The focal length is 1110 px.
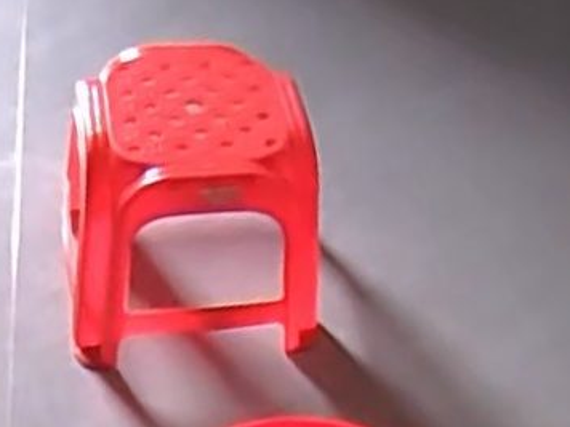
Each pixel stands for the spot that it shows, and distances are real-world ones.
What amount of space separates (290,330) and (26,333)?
0.308 meters

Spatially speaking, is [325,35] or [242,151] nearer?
[242,151]

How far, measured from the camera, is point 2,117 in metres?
1.594

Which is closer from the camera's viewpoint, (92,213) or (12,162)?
(92,213)

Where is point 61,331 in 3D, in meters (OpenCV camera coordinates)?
(-0.262, 0.138, 1.307)

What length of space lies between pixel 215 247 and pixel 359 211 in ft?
0.867

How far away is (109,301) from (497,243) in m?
0.641

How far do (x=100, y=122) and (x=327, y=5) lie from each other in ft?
2.872

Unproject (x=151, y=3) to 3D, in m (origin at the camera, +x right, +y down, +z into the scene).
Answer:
(-0.239, -0.375, 1.955)

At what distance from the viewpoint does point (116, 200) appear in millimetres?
1177

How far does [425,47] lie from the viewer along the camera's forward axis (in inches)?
78.10

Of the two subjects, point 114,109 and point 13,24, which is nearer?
point 114,109

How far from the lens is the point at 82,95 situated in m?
1.274

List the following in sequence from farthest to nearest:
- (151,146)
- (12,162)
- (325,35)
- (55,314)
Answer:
(325,35) > (12,162) > (55,314) > (151,146)

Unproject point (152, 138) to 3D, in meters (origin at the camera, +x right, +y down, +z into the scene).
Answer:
(-0.143, -0.082, 1.194)

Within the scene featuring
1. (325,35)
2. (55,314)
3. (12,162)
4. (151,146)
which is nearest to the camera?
(151,146)

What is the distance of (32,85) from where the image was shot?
183.4 cm

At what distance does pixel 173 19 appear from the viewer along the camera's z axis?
194.4cm

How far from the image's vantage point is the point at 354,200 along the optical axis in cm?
164.3

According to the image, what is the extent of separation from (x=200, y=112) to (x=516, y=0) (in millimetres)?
1056

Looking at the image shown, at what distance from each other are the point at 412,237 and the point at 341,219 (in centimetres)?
10.9

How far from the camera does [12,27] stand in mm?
1697

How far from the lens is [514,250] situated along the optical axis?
161.5 centimetres
